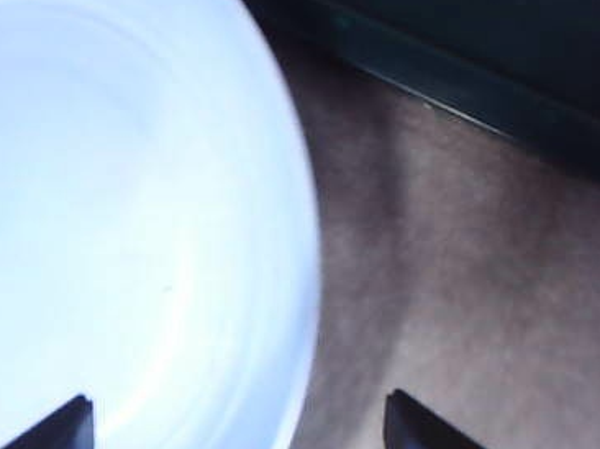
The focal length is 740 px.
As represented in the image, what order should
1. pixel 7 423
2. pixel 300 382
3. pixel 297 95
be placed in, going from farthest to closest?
pixel 7 423, pixel 297 95, pixel 300 382

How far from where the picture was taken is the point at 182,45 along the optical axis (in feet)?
0.60

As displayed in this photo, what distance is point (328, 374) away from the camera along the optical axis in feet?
0.59

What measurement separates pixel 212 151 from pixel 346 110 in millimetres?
35

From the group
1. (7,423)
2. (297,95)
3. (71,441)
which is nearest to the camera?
(71,441)

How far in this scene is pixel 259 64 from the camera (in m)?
0.17

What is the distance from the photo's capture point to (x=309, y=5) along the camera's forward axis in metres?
0.18

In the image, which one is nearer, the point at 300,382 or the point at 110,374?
the point at 300,382

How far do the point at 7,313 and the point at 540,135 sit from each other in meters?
0.15

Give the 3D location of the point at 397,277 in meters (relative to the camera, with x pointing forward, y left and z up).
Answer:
(0.175, -0.023, -0.012)

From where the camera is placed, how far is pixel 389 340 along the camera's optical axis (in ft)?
0.57

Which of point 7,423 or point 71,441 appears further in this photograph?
point 7,423

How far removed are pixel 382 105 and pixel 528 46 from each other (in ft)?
0.11

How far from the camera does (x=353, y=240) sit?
0.18m

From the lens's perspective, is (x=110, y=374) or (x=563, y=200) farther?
(x=110, y=374)

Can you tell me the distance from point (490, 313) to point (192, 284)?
7.3cm

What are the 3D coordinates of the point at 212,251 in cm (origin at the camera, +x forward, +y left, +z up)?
(18.6, 2.2, -0.7)

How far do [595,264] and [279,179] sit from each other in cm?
7.1

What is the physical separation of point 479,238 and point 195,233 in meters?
0.07

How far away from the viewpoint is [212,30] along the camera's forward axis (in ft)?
0.57

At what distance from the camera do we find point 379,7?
0.574 ft

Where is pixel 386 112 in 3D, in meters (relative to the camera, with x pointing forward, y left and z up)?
(0.176, -0.020, 0.026)

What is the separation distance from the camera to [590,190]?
0.530 feet
